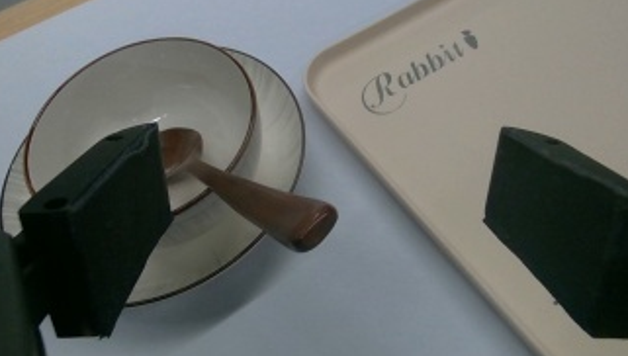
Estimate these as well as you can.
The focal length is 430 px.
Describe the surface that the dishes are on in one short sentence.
The dishes are on a plain, pale bluish-white surface.
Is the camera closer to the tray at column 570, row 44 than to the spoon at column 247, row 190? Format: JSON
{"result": false}
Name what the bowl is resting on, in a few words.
a round plate
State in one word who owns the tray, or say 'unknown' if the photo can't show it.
unknown
